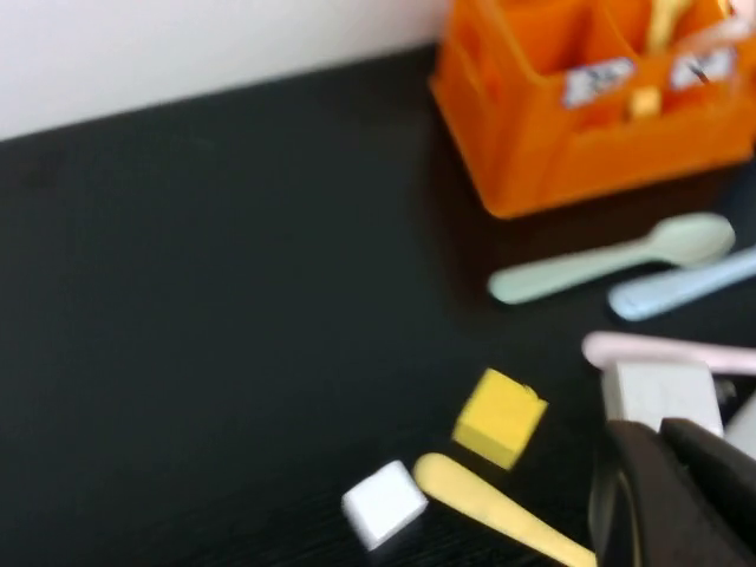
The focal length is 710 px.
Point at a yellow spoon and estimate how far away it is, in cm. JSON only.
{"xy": [496, 512], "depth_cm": 38.3}
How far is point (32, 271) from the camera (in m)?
0.43
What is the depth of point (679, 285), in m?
0.47
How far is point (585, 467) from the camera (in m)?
0.40
